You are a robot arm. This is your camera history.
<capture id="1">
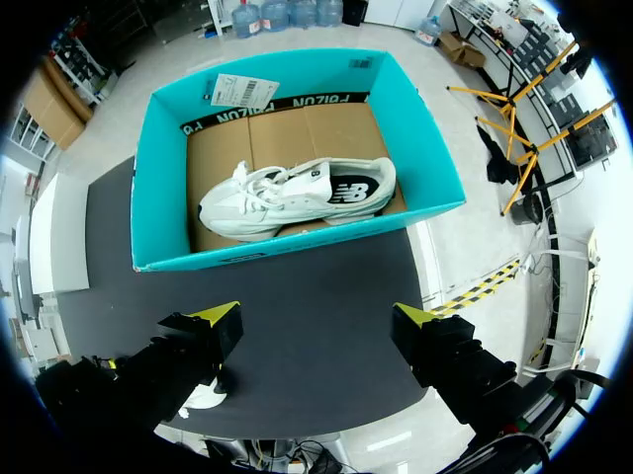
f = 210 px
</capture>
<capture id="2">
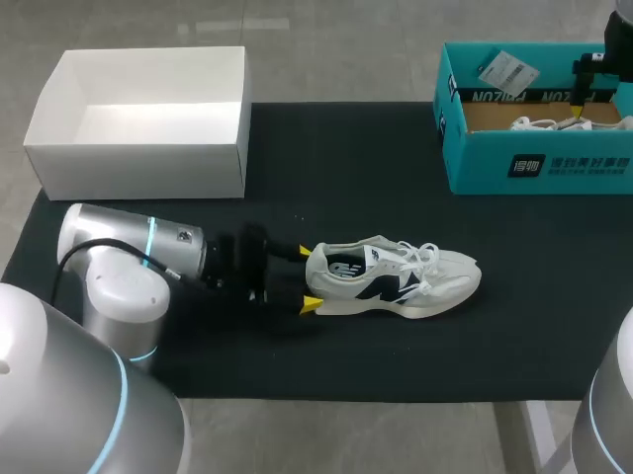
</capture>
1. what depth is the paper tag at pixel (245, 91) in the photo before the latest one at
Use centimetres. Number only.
28.8
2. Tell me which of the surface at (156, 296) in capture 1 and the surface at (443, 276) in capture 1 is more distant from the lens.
surface at (443, 276) in capture 1
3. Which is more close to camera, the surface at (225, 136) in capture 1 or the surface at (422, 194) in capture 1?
surface at (422, 194) in capture 1
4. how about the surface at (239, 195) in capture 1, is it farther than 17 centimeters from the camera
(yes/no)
Yes.
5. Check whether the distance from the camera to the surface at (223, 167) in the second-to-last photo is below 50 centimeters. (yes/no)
Yes.
